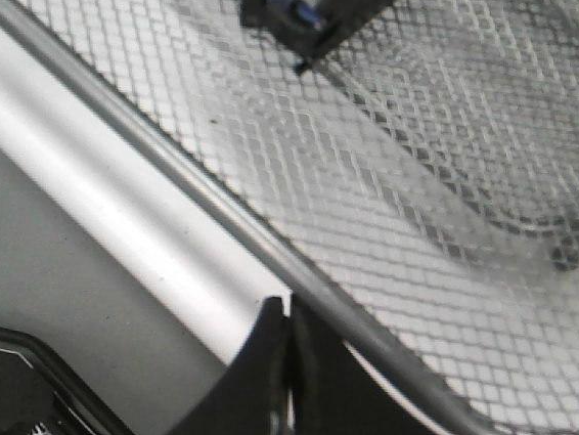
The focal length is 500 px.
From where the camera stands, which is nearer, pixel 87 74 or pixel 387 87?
pixel 87 74

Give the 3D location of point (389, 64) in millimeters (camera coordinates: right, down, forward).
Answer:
(44, -67, 220)

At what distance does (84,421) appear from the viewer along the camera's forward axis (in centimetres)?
79.3

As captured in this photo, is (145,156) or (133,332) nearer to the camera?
(145,156)

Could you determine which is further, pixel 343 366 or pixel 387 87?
pixel 387 87

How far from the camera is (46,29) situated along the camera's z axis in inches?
4.84

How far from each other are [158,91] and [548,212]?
0.170m

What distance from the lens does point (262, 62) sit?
8.51 inches

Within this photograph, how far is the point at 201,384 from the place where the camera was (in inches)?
36.17

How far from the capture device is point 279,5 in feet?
0.553

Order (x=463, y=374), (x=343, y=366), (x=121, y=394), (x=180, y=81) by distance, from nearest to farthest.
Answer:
1. (x=343, y=366)
2. (x=463, y=374)
3. (x=180, y=81)
4. (x=121, y=394)

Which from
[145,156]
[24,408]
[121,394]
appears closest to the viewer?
[145,156]

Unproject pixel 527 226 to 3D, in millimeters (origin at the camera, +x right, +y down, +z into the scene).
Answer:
(100, 4, 215)

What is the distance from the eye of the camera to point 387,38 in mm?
221

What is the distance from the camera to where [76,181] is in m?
0.201

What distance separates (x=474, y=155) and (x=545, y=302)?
0.216 feet

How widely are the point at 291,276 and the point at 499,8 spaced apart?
0.182 meters

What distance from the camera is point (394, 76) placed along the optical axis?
0.721 ft

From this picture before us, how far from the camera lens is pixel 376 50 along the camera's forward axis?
0.220 metres

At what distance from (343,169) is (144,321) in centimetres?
79.9

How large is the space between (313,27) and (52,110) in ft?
0.367

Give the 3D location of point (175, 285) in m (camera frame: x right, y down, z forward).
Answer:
(-0.045, 0.026, 0.199)

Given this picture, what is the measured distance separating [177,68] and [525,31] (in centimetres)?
15.5
